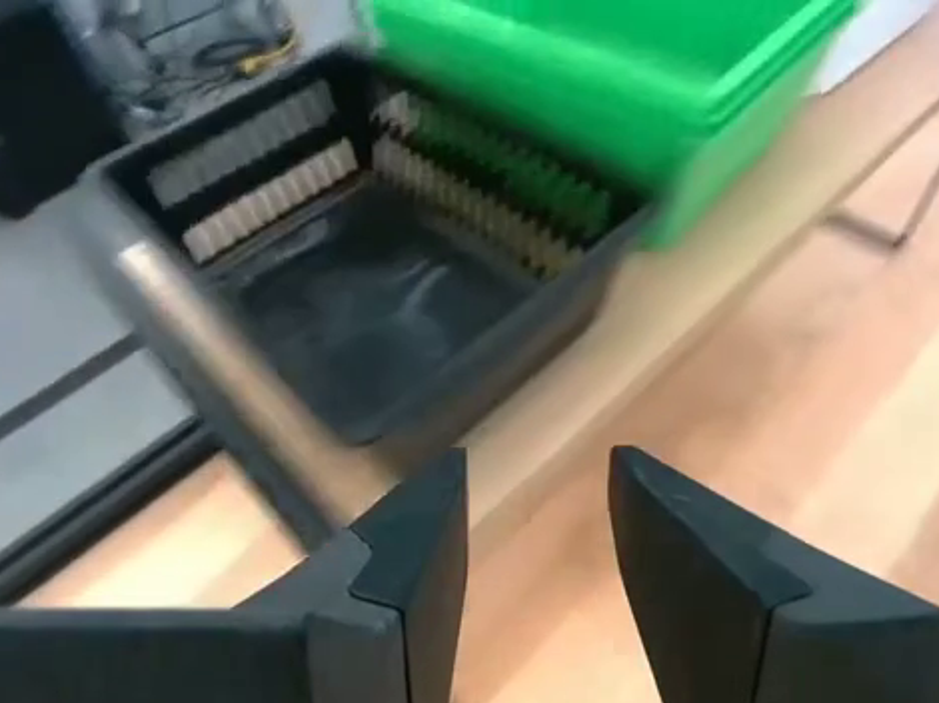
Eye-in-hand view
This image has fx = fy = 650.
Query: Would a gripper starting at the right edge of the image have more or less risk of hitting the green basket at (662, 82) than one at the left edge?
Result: More.
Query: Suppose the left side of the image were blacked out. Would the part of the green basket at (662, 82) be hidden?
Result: No.
